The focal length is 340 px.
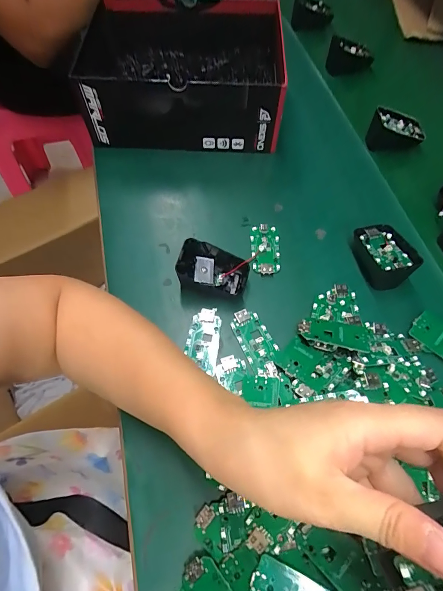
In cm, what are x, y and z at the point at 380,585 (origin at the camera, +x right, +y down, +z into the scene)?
(10.0, 18.3, 21.4)

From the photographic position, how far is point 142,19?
0.476 meters

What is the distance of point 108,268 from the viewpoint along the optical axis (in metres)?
0.394

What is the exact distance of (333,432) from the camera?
15.6cm

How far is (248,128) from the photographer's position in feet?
1.369

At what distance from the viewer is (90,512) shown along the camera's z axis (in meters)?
0.316

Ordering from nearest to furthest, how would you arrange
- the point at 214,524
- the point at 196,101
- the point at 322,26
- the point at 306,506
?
the point at 306,506 < the point at 214,524 < the point at 196,101 < the point at 322,26

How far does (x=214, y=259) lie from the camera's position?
0.349m

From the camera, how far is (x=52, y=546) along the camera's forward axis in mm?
280

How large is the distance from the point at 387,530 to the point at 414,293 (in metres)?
0.257

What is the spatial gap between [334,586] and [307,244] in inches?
11.58

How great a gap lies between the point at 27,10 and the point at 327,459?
0.691m

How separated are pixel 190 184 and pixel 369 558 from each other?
15.49 inches

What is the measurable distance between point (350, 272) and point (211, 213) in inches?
6.68

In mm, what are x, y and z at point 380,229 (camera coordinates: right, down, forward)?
(171, -72, 366)

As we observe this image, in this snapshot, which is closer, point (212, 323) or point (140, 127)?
point (212, 323)

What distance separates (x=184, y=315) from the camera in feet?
1.130

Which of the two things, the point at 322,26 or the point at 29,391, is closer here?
the point at 322,26

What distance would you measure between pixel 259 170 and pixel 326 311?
211 millimetres

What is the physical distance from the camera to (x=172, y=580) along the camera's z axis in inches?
9.44

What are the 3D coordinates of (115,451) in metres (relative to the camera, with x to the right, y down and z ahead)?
(-0.141, 0.207, 0.451)

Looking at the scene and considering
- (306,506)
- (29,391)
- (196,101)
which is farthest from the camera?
(29,391)

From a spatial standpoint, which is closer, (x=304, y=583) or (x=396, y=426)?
(x=396, y=426)
